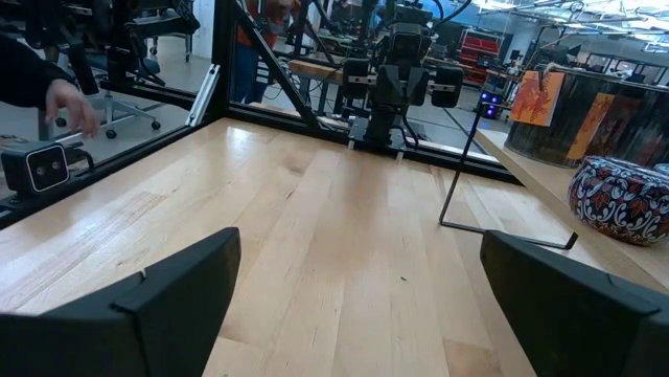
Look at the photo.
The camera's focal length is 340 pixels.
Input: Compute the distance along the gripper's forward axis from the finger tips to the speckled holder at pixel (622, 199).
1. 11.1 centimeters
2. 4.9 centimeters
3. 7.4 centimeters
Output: 1
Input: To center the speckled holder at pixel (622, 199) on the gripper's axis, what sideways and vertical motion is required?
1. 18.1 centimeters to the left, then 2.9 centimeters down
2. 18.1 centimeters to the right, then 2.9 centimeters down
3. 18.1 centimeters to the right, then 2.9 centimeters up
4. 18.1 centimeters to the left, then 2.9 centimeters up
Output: 2
